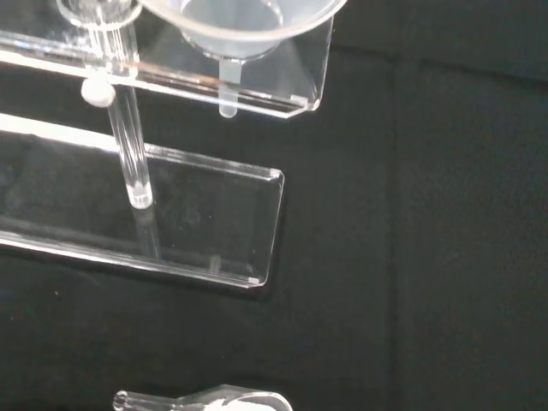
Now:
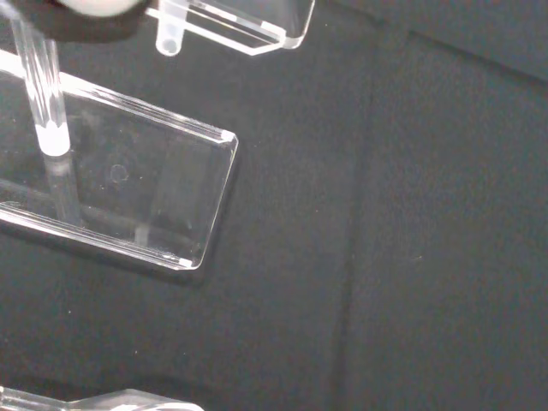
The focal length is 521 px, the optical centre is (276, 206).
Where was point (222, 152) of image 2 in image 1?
[272, 187]
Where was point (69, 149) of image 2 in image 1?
[153, 201]
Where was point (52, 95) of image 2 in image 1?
[139, 161]
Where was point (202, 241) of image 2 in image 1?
[265, 261]
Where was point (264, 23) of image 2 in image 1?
[292, 96]
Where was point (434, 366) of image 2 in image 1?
[480, 348]
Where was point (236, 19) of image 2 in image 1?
[271, 96]
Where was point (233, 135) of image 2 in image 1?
[279, 172]
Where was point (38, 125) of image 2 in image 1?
[128, 186]
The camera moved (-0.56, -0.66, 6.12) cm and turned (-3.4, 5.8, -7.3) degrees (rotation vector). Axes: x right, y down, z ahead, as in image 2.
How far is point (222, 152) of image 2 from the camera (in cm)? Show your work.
Match in image 1: (272, 187)
Lens distortion: small
Corrected for the turn = (272, 187) rotated by (3.4, -5.8, 7.3) degrees = (224, 152)
Shift in x = 224 - 222 = 2 px, too small to triangulate
Depth by eye ≈ 33.7 cm
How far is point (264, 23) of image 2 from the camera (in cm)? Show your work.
Match in image 1: (292, 96)
Lens distortion: small
Corrected for the turn = (292, 96) rotated by (3.4, -5.8, 7.3) degrees = (255, 63)
Shift in y = 63 - 23 = 40 px
Pixels from centre = 63 - 206 = -143 px
Depth = (focal length * move down - pixels from centre * move ahead) / shift = (521 * (-0.66) - (-143) * 6.12) / 40 = (-343.86 - (-875.16)) / 40 = 531.3 / 40 = 13.3 cm
